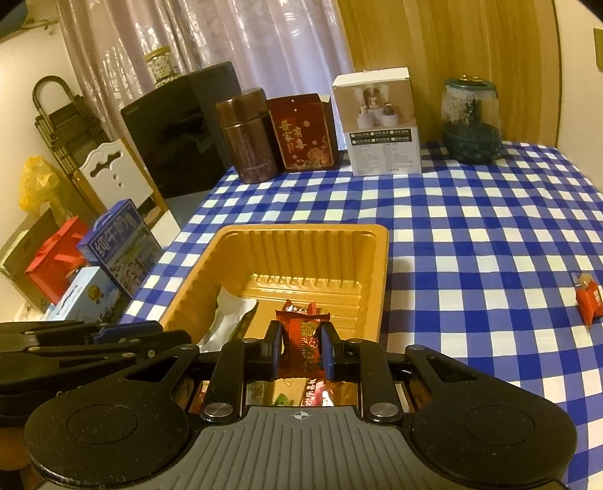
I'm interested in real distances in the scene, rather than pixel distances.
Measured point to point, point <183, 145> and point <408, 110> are 66.8 cm apart.
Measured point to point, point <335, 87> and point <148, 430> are 50.1 cm apart.
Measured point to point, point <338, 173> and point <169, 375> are 53.7 cm apart.
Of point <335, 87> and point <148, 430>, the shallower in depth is point <148, 430>.
